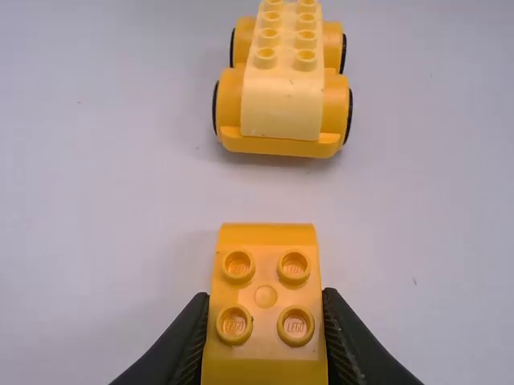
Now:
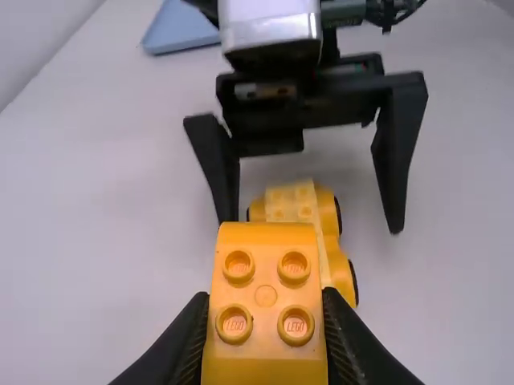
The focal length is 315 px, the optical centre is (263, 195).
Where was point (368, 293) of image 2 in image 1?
[359, 143]
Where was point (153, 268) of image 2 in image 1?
[108, 84]
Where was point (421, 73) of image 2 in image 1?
moved
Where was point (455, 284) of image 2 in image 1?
[463, 152]
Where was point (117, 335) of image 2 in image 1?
[45, 138]
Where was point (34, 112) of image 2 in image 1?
out of view
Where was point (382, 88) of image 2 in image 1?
moved
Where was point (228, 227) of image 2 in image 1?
moved
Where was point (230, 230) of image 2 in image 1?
moved
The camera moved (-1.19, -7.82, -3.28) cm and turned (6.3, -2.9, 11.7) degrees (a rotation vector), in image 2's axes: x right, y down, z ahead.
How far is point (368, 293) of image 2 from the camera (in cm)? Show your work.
In image 1: (359, 143)
Lens distortion: small
With the camera's turn undone = (359, 143) rotated by (-6.3, 2.9, -11.7) degrees = (366, 157)
Shift in y = 157 - 293 = -136 px
Pixels from centre = 157 - 195 = -38 px
Depth = (focal length · move down - pixels from centre · move ahead) / shift = (315 · (-7.82) - (-38) · (-3.28)) / (-136) = (-2463.3 - 124.64) / (-136) = -2587.94 / (-136) = 19.0 cm
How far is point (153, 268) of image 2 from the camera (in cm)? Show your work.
In image 1: (108, 84)
Lens distortion: small
With the camera's turn undone = (108, 84) rotated by (-6.3, 2.9, -11.7) degrees = (116, 154)
Shift in y = 154 - 268 = -114 px
Pixels from centre = 154 - 195 = -41 px
Depth = (focal length · move down - pixels from centre · move ahead) / shift = (315 · (-7.82) - (-41) · (-3.28)) / (-114) = (-2463.3 - 134.48) / (-114) = -2597.78 / (-114) = 22.8 cm
